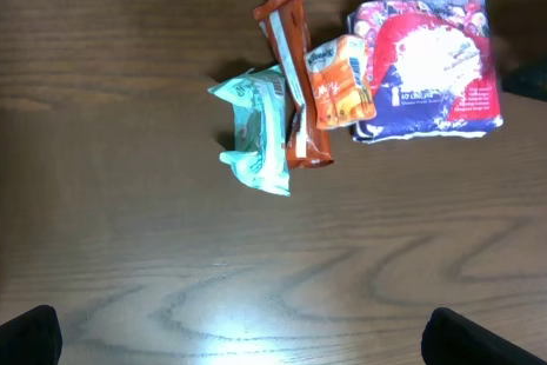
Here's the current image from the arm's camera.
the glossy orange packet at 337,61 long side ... 72 mm.
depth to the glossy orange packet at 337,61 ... 324 mm.
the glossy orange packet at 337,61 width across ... 46 mm.
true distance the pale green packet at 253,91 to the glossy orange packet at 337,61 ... 75 mm.
